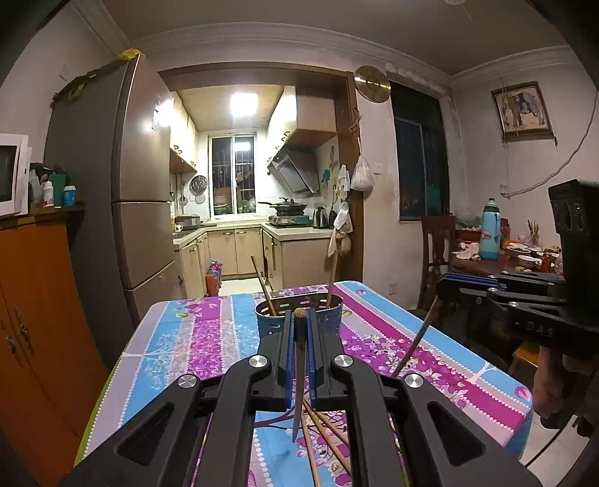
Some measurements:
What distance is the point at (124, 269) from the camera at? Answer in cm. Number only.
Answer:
71.8
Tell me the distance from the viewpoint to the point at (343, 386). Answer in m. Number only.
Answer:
0.072
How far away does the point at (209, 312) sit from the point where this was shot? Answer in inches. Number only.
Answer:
25.3
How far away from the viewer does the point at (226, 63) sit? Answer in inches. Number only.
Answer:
46.0
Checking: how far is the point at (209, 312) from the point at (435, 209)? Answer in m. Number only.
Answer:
2.233
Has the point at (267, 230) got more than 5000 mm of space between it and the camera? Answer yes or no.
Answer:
no
